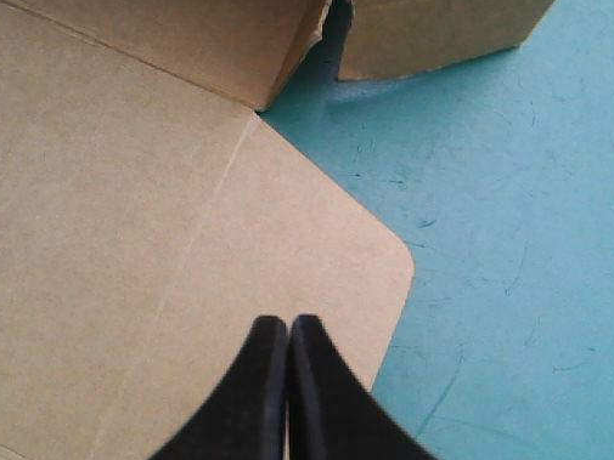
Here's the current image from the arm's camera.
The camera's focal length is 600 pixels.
- Estimate the distance from the camera to pixel (131, 3).
- 29 cm
- Estimate the distance from the camera to pixel (140, 73).
- 28 cm
- Estimate the distance from the camera to pixel (345, 347).
- 27 cm
- Estimate the distance from the camera to pixel (415, 319).
- 28 cm
